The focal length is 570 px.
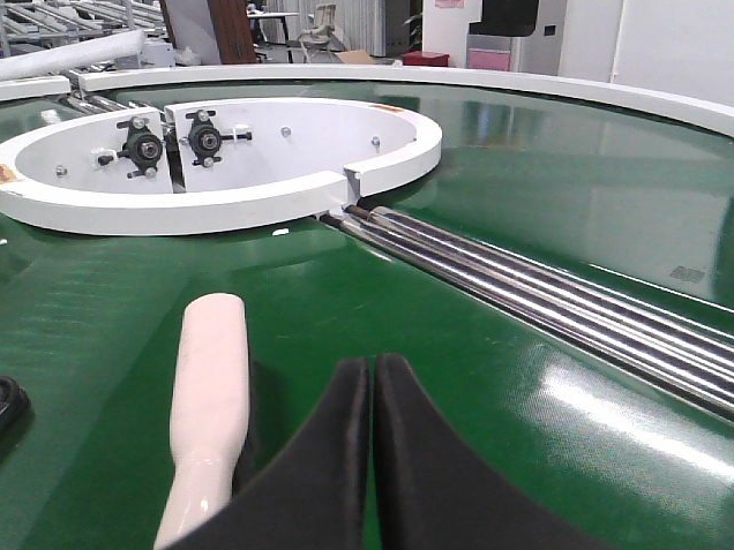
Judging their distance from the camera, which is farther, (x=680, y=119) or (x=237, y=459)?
(x=680, y=119)

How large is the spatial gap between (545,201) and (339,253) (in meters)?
0.29

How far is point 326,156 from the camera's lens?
3.607ft

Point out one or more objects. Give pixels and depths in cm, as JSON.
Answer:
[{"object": "narrow pale beige-pink plastic broom", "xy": [211, 391], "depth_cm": 28.7}]

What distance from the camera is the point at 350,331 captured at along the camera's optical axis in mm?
439

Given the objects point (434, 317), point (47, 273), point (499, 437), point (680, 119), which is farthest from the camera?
point (680, 119)

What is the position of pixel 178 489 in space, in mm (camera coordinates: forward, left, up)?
(227, 73, -84)

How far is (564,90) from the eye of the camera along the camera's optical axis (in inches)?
51.59

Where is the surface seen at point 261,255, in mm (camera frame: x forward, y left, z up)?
(562, 104, 20)

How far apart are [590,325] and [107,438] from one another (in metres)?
0.34

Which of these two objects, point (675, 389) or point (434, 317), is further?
point (434, 317)

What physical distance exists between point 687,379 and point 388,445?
35.6 cm

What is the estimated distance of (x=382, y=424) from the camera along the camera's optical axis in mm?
96

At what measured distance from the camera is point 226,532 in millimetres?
62

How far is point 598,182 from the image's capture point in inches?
29.81

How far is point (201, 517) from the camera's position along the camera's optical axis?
0.698 ft

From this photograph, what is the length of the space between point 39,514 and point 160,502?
6.0cm

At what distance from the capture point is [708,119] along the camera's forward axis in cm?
100.3
